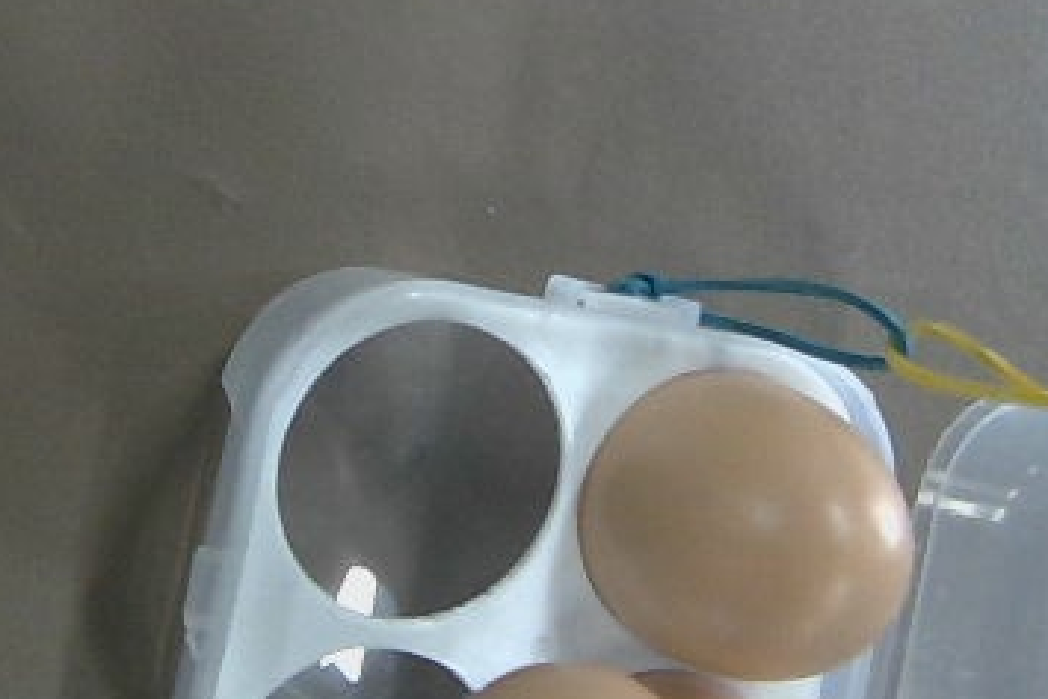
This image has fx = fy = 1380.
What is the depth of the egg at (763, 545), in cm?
18.8
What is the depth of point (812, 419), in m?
0.20
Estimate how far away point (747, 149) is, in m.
0.25
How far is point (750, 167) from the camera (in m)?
0.25
